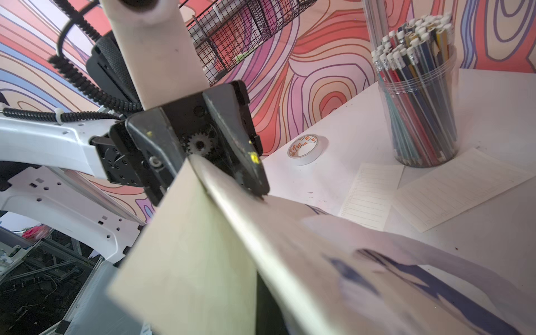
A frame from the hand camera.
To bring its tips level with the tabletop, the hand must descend 21 cm.
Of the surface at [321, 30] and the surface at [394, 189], the surface at [394, 189] is lower.
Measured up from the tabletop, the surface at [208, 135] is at 26 cm.
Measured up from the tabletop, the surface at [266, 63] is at 21 cm.
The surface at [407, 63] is 17 cm above the tabletop.
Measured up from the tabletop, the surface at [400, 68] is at 17 cm.
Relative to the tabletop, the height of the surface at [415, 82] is 14 cm.
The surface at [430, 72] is 15 cm above the tabletop.
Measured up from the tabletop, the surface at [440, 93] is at 12 cm.
